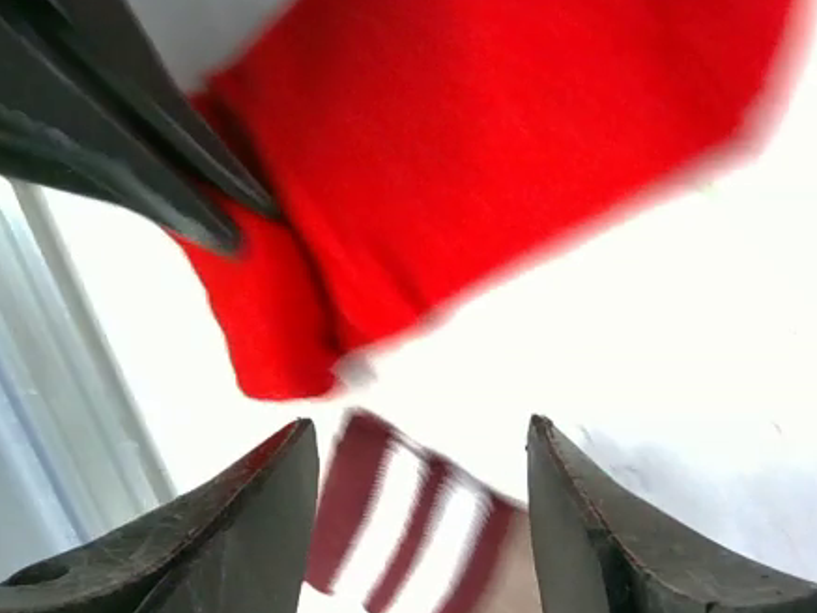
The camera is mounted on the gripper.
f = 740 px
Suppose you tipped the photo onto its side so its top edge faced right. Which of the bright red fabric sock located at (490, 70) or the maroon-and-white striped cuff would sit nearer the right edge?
The bright red fabric sock
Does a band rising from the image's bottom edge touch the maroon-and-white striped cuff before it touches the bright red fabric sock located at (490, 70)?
Yes
